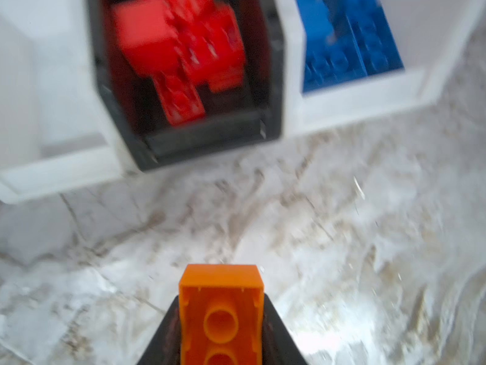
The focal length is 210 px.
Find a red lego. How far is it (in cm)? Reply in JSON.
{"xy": [176, 90], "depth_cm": 18.1}
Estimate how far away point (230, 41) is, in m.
0.158
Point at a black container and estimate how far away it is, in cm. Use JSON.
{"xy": [241, 121], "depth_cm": 15.6}
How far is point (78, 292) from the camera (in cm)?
19.4
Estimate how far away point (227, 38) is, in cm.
15.8
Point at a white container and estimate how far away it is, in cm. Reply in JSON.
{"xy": [22, 126], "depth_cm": 19.6}
